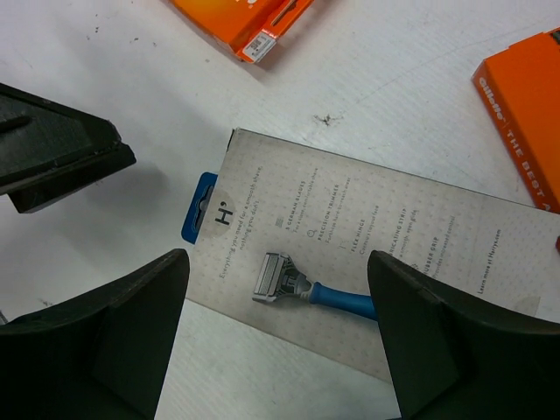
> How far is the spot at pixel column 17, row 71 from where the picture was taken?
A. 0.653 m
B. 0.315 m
B
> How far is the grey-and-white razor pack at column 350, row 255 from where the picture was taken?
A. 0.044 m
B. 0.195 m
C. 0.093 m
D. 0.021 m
B
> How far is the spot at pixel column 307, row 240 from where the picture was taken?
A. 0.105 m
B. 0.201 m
B
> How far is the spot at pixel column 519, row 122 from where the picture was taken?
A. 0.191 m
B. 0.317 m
A
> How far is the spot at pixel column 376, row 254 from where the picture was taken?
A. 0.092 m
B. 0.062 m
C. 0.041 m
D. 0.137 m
D
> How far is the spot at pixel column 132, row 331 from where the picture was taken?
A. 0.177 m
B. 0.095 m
B
